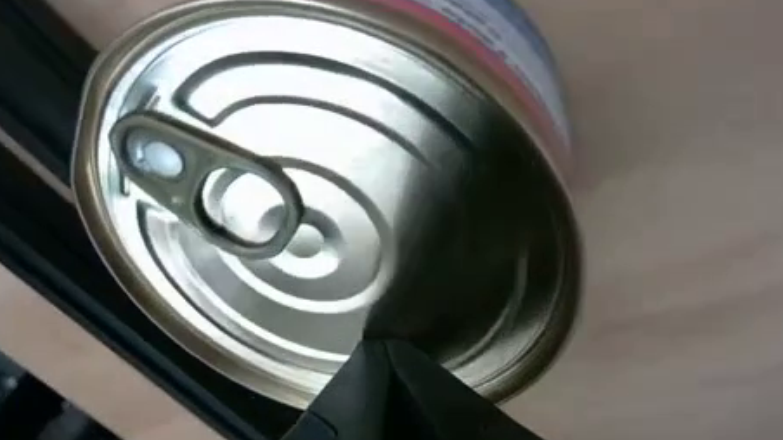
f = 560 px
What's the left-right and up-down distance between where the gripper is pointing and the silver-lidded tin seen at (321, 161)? The gripper is lined up with the silver-lidded tin once it moves 0.013 m to the left and 0.040 m up.
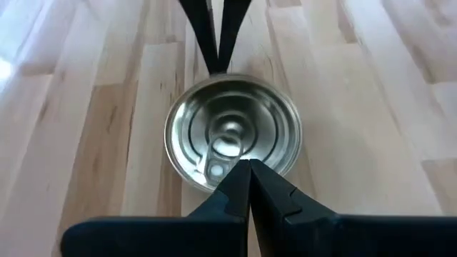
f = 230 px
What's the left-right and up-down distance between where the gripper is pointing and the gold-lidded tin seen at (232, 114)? The gripper is lined up with the gold-lidded tin once it moves 0.009 m to the left and 0.014 m up.
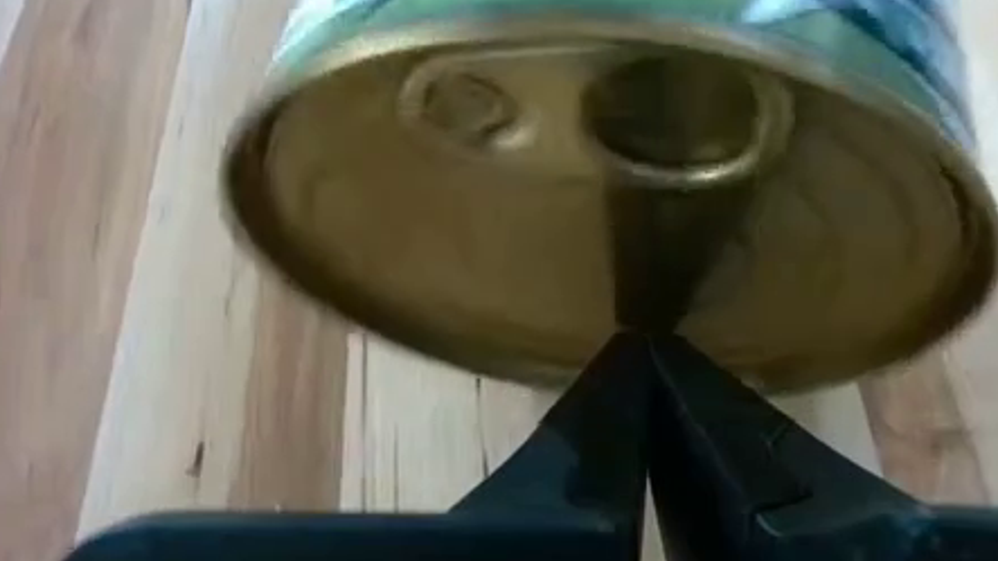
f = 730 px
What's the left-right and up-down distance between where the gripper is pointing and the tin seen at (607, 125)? The gripper is lined up with the tin once it moves 0.007 m to the left and 0.037 m up.
